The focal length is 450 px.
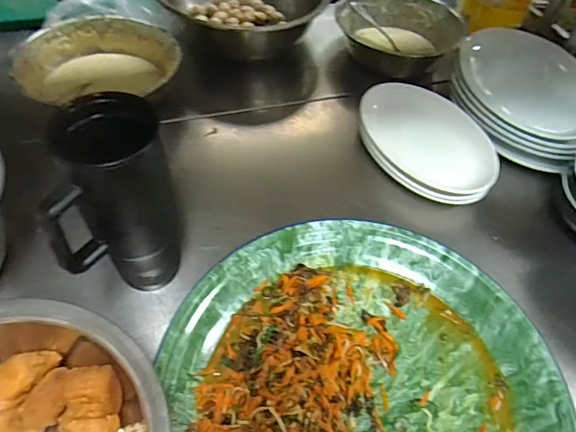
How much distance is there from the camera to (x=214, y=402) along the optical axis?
487 millimetres

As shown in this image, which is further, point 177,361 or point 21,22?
point 21,22

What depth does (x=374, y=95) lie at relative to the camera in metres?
0.781

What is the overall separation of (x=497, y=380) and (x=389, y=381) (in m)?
0.136

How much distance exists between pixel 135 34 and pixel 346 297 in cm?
60.7

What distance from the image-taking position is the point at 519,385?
0.522 meters

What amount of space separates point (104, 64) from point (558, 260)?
840 mm

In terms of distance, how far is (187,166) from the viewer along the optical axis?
682 millimetres

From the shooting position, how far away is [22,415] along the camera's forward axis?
424mm

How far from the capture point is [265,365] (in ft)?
1.628

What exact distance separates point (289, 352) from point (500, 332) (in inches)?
10.54

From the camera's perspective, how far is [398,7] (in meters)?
1.018

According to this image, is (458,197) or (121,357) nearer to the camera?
(121,357)

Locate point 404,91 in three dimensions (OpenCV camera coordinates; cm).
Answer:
(20.2, -21.6, 77.5)

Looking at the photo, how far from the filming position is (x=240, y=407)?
0.474 metres

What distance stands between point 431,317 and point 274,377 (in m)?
0.222

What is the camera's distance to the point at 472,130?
734mm

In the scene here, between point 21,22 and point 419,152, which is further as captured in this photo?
point 21,22

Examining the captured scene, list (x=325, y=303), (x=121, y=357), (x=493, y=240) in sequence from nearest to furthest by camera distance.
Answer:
(x=121, y=357)
(x=325, y=303)
(x=493, y=240)

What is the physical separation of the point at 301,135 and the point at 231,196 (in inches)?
7.28

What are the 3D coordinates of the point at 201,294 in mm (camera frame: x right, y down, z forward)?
(-102, 92, 537)

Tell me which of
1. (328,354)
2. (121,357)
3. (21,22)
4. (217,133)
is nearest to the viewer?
(121,357)

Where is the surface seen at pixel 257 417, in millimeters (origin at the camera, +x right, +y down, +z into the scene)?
(-31, 203, 459)
